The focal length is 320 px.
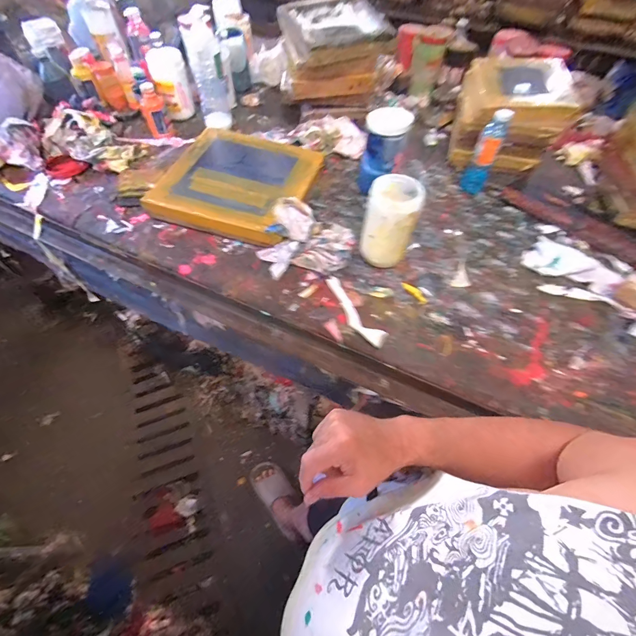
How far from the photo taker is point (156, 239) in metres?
0.73

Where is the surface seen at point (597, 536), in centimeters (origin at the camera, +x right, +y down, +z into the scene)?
(17.1, 13.4, 19.8)

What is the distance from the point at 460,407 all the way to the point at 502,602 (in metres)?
0.34

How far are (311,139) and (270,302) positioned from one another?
523 millimetres

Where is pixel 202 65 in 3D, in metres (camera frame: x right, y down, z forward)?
(-0.307, -0.673, 0.864)

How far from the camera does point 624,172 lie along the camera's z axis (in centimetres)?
76.9

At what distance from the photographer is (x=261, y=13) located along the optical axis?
1680 mm

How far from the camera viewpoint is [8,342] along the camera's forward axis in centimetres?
167.2

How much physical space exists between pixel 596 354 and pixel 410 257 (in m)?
0.39

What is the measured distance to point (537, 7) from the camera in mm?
1388

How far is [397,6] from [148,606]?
275.3 centimetres

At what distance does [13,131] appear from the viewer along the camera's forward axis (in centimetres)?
84.7

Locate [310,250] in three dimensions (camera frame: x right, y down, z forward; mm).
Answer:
(-17, -142, 682)

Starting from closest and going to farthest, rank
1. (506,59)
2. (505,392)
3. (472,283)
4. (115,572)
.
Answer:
(505,392)
(472,283)
(506,59)
(115,572)

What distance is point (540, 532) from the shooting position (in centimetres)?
22.1

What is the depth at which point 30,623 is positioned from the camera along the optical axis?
1.03 meters

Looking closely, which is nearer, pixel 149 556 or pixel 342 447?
pixel 342 447

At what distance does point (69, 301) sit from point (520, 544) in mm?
2127

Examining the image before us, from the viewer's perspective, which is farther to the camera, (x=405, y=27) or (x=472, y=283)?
(x=405, y=27)

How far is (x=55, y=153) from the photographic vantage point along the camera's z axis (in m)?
0.91

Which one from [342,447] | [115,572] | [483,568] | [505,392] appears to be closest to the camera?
[483,568]

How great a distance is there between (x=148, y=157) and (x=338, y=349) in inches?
30.77

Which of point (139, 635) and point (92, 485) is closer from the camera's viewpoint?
point (139, 635)
